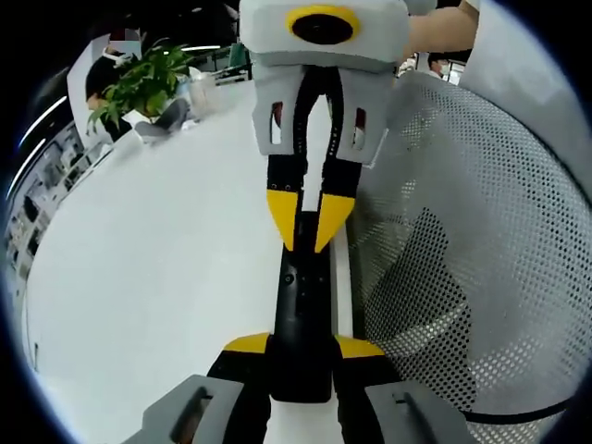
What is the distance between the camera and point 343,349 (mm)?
85

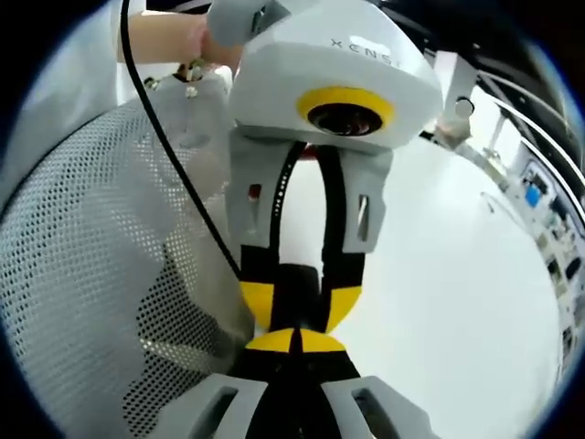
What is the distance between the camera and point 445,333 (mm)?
135

